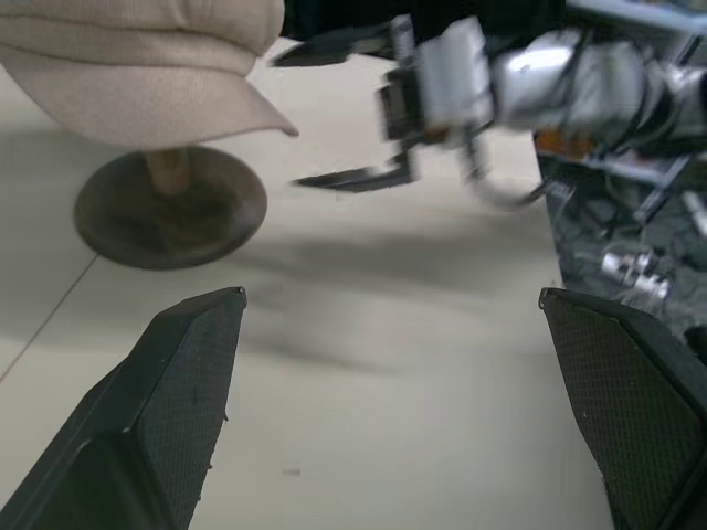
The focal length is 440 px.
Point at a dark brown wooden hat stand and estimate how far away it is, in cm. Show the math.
Pixel: (169, 209)
Endpoints: (73, 218), (267, 200)
Size in the image = √((267 − 73)² + (218 − 200)²) = 195 px
True size ≈ 15.5 cm
Depth = focal length × true size / size in the image = 440 × 15.5 / 195 = 35.0 cm
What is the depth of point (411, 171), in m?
0.27
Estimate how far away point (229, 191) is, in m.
0.38
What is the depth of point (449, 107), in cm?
24.8
